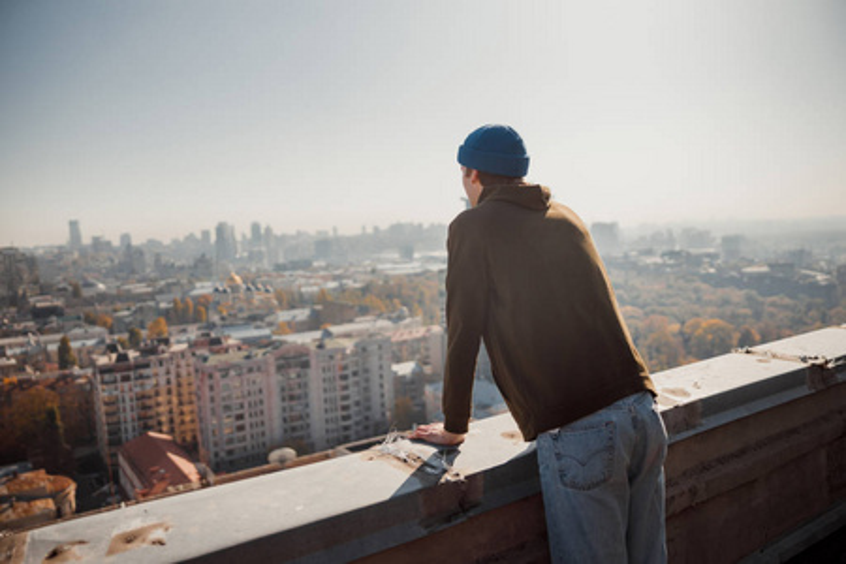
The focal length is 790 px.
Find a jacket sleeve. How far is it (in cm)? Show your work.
Position in the image: (463, 320)
Endpoints: (457, 431), (465, 215)
Apparent size = sqrt((465 - 457)^2 + (431 - 215)^2) = 216 px
True size: about 62.5 cm
Distance from the camera = focal length * true size / apparent size = 790 * 62.5 / 216 = 228.6 cm
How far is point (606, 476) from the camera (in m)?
2.25
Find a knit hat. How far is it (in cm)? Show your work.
Position in the image: (495, 151)
Endpoints: (461, 145), (527, 158)
Apparent size = sqrt((527 - 461)^2 + (158 - 145)^2) = 67 px
True size: about 19.8 cm
Distance from the camera = focal length * true size / apparent size = 790 * 19.8 / 67 = 233.5 cm
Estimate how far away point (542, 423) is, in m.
2.27
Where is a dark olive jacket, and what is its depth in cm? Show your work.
Position in the image: (532, 314)
Endpoints: (491, 187), (570, 422)
Apparent size = sqrt((570 - 491)^2 + (422 - 187)^2) = 248 px
True size: about 71.4 cm
Distance from the camera = focal length * true size / apparent size = 790 * 71.4 / 248 = 227.4 cm
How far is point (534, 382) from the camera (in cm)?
227.6
